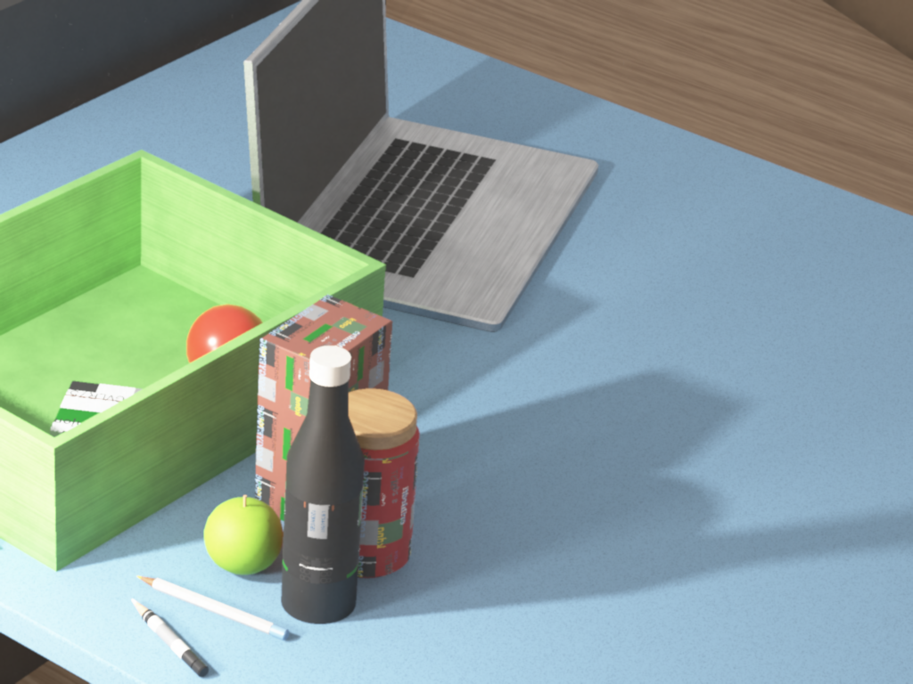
between the surface at column 126, row 436 and the laptop seen at column 398, row 174 which is further from camera
laptop seen at column 398, row 174
Tell me the distance from the camera to the pencil seen at column 217, row 607. (Unit: centimeters)
204
Checking: how far is the surface at column 708, row 274 from my camera right now in centimeters?
255
i need the depth for the pen seen at column 172, row 640
(Unit: centimeters)
200
Give me the depth of the bottle seen at column 323, row 500. (Unit: centimeters)
198
From where the camera is, is the surface at column 19, row 69 the more distant one compared to the surface at column 723, row 44?
No
